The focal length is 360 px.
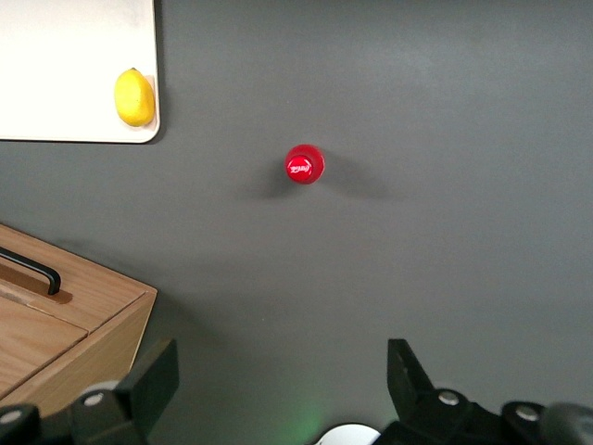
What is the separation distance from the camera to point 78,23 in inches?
21.31

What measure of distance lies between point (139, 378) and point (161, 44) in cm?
56.5

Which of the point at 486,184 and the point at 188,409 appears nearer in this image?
the point at 486,184

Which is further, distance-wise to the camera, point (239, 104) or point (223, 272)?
point (223, 272)

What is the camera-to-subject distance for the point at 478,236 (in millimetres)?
588

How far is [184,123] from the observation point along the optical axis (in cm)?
57.0

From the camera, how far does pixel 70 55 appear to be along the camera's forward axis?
55.1cm

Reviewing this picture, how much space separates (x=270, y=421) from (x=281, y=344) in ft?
0.55

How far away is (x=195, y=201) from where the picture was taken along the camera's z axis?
1.959 feet

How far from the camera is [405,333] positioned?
0.63 meters

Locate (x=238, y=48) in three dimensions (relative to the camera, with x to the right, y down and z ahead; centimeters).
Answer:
(-9.5, -26.6, 54.1)

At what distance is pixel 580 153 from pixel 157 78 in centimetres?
67.2

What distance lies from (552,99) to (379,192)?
0.960 feet

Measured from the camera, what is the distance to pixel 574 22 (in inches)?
20.17

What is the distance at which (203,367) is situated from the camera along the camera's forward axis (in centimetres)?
66.6

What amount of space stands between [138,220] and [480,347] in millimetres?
639

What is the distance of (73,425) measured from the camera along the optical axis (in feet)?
0.29

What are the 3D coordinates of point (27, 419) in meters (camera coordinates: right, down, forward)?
(-0.071, 0.051, 0.092)

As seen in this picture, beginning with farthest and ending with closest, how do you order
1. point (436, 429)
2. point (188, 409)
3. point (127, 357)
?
1. point (188, 409)
2. point (127, 357)
3. point (436, 429)

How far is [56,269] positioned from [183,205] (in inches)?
8.67

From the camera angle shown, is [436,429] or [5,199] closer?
[436,429]

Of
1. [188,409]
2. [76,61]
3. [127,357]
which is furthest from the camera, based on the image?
[188,409]

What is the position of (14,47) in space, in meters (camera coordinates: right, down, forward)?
(-0.446, -0.273, 0.552)
